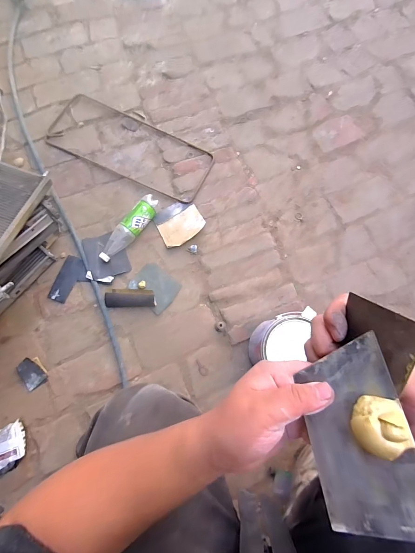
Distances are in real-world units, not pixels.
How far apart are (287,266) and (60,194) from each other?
74.1 cm

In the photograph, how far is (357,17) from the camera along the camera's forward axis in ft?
3.50

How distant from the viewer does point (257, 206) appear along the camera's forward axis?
87.3 centimetres

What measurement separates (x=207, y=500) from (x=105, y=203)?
809mm

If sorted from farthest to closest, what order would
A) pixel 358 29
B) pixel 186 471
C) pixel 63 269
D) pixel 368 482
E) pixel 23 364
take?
pixel 358 29 > pixel 63 269 > pixel 23 364 > pixel 186 471 > pixel 368 482

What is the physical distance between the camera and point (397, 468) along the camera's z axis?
0.20 meters

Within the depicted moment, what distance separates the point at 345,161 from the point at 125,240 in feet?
2.48

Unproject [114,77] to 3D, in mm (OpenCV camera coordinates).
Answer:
(-334, -713, 997)

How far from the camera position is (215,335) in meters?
0.78

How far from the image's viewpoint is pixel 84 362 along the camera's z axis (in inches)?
29.74

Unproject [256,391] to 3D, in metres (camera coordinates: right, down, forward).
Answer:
(0.042, 0.097, 0.236)

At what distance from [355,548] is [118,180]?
3.208 ft

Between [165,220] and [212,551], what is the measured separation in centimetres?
74.6

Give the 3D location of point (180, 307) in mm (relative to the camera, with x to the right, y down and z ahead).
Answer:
(-78, 89, 800)

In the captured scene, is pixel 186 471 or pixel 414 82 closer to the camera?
pixel 186 471

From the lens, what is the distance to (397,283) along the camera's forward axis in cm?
79.9

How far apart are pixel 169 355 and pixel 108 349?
0.544ft

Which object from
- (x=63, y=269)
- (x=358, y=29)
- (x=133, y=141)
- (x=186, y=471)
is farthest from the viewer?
(x=358, y=29)

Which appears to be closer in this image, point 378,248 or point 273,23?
point 378,248

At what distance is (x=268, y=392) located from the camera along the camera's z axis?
231 millimetres

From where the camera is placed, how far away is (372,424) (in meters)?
0.20

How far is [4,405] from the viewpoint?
2.411ft

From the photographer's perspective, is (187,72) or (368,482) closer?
(368,482)
